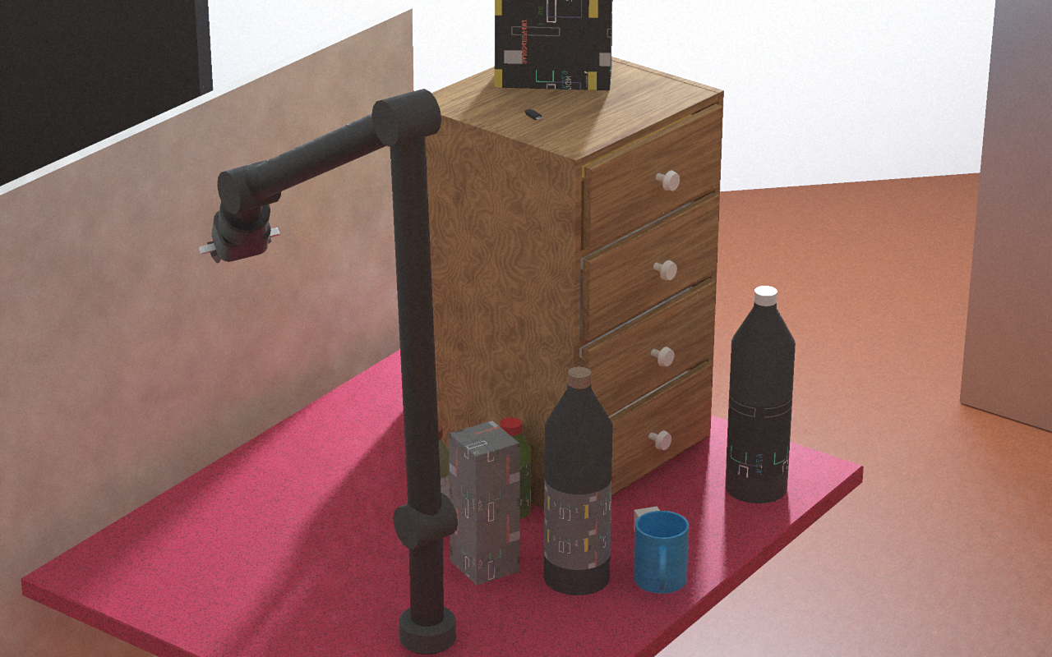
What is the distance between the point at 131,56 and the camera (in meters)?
4.411

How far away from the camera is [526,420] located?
359.1 centimetres

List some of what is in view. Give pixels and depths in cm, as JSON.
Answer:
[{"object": "box", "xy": [485, 502], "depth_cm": 340.4}]

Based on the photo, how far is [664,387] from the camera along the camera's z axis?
3675 mm

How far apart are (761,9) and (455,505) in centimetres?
302.8

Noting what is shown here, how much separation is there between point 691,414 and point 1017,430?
1.804 metres

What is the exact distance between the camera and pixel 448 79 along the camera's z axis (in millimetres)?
6170

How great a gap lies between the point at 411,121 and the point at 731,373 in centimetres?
78.0

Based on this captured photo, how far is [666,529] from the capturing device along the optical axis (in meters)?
3.473

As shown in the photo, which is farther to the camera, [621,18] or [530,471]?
[621,18]

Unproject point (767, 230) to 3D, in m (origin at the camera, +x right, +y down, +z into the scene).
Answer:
(0.578, -0.235, 6.233)

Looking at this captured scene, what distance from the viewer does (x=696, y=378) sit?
3.718 meters

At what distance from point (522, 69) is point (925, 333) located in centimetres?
239.0

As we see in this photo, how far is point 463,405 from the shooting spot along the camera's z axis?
3665mm

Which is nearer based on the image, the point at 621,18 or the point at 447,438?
the point at 447,438

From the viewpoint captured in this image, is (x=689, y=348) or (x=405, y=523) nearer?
(x=405, y=523)

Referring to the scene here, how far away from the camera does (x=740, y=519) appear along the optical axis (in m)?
3.608

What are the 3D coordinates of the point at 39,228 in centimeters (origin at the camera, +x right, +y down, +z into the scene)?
(-63.5, -13.1, 339.8)
